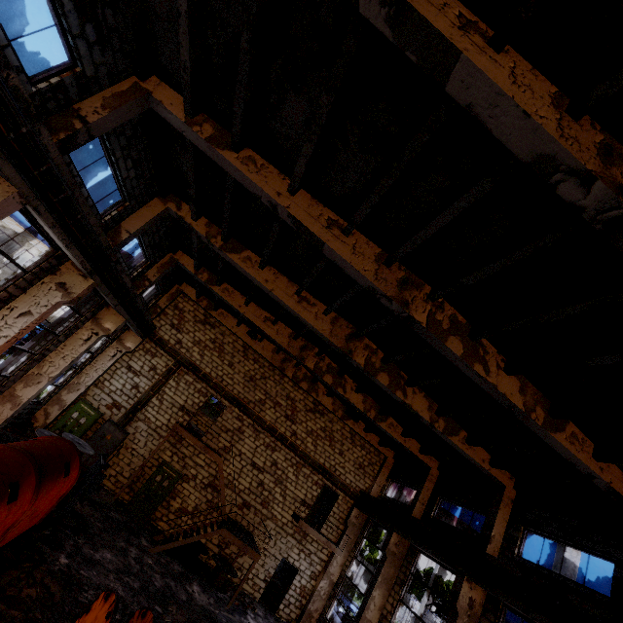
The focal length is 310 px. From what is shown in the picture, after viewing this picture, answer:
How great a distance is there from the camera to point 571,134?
3865 mm

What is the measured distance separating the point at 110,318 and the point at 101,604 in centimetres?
1047

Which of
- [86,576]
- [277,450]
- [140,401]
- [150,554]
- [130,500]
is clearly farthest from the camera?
[277,450]

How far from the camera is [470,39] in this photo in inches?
148

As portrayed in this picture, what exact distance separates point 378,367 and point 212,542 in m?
13.4

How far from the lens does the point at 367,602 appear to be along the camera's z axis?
13.7 m

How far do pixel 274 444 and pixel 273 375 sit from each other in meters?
4.12

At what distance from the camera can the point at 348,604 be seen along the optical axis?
108ft

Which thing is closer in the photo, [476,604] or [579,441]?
[579,441]

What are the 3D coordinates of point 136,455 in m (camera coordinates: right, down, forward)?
(-9.26, 7.61, 16.52)

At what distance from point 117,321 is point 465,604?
56.2ft

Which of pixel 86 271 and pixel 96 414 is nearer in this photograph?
pixel 86 271

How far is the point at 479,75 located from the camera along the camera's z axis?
3686 millimetres

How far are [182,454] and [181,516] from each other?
9.97ft

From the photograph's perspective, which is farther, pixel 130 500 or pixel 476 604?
pixel 130 500

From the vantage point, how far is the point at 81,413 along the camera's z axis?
15.8m

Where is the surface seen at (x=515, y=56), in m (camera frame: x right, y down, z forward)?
(2.62, -3.27, 4.00)

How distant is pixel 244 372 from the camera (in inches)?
768

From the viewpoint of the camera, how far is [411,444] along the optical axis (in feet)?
54.2

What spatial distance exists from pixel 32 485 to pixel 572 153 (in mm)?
12322

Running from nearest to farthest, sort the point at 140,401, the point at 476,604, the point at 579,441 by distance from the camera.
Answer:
the point at 579,441
the point at 476,604
the point at 140,401

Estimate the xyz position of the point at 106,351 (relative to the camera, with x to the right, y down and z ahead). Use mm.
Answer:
(-11255, 2219, 17109)

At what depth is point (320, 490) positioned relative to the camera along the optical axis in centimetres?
1888
